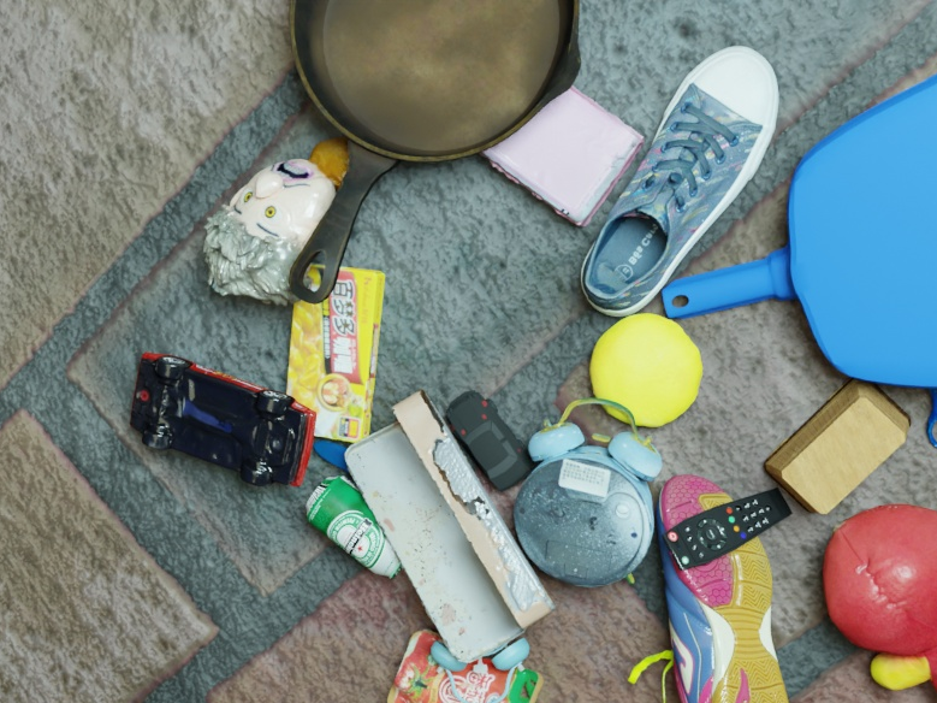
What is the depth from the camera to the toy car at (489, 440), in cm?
95.9
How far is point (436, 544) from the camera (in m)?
0.88
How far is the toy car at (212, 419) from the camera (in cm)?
99.3
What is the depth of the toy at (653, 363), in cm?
91.9
